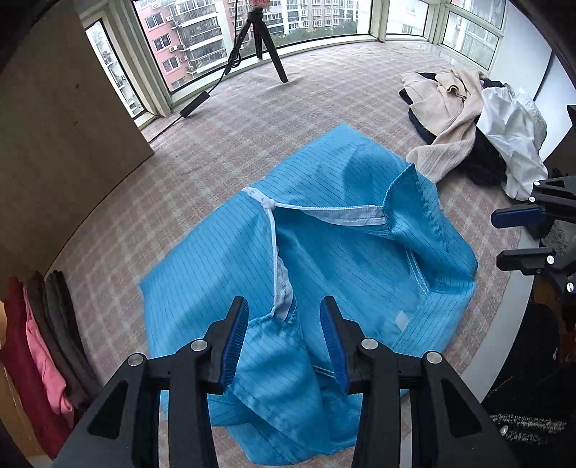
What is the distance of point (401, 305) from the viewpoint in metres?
0.18

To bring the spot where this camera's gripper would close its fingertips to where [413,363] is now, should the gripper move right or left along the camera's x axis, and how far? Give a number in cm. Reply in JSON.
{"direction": "right", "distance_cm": 4.9}

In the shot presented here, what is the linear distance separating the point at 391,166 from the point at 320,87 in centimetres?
30.1

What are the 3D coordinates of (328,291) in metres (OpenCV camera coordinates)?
(0.039, 0.042, 0.186)

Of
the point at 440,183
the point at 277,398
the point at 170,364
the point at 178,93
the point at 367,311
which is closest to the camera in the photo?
the point at 170,364

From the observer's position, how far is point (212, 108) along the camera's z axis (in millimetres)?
367

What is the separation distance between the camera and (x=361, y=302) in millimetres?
183

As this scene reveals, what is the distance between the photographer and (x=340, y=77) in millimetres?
388

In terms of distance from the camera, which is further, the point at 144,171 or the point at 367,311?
the point at 144,171

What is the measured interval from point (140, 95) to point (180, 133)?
194 millimetres

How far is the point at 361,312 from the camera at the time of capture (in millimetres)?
178

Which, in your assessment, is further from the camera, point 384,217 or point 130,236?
point 130,236

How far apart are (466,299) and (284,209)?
20.0 centimetres

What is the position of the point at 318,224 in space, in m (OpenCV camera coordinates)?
(0.032, -0.017, 0.207)

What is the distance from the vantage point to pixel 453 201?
24.0 centimetres

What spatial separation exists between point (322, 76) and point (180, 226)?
17.00 inches

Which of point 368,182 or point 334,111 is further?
point 334,111

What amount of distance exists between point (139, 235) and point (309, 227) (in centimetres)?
23.8

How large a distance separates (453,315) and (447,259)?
0.06m

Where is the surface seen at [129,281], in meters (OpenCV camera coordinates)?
(-0.206, 0.053, 0.242)

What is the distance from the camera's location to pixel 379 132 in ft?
1.02

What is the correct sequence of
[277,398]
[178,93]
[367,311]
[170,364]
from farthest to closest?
[178,93], [367,311], [277,398], [170,364]

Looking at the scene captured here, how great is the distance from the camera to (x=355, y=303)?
0.18 meters

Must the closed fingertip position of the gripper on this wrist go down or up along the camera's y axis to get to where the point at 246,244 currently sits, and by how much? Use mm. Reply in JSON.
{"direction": "up", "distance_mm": 33}

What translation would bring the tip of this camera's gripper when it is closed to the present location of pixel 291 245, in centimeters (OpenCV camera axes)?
(0.7, -3.2, 6.5)

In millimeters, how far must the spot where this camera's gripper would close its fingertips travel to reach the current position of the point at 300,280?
58

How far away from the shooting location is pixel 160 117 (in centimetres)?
38.2
